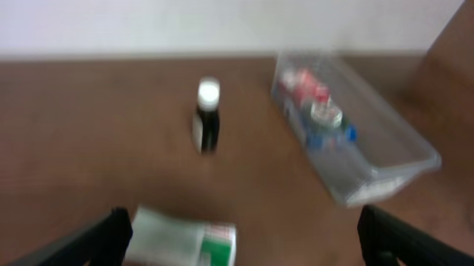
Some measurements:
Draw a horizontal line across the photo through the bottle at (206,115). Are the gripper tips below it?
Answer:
Yes.
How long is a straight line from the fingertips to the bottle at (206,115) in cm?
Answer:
Approximately 25.9 cm.
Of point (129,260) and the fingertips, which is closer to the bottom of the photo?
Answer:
Point (129,260) is nearer the bottom of the photo than the fingertips.
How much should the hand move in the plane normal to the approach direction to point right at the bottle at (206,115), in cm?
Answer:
It's 4.6 cm left and 5.6 cm down.
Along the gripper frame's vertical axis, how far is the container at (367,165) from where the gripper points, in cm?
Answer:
Shift 9.9 cm down.
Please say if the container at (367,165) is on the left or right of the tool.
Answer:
I'm going with right.
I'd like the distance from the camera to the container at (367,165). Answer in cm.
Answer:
The container at (367,165) sits about 30.4 cm away.
